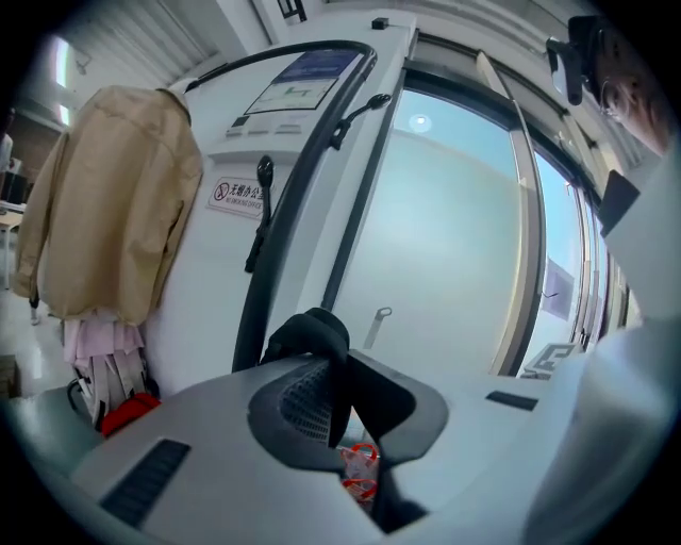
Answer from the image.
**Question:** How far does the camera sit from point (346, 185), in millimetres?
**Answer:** Approx. 413 mm

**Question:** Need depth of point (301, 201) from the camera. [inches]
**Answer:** Approx. 5.2 in

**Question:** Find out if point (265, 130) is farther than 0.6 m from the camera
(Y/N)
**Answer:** N

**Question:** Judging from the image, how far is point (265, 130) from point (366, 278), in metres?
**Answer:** Approx. 0.635 m

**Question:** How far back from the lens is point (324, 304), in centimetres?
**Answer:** Approx. 58.2 cm

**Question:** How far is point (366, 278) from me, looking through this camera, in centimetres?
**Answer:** Approx. 66.4 cm

